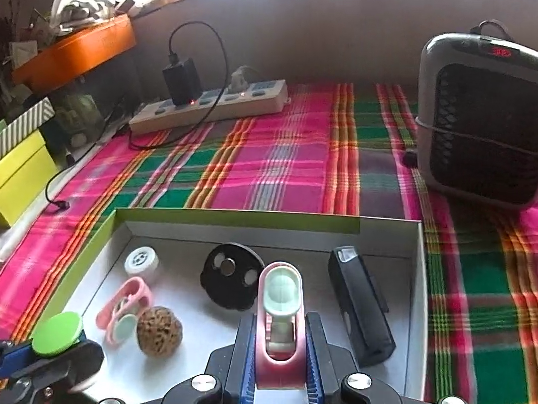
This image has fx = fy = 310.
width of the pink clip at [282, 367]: 0.018 m.
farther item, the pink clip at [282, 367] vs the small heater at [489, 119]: The small heater.
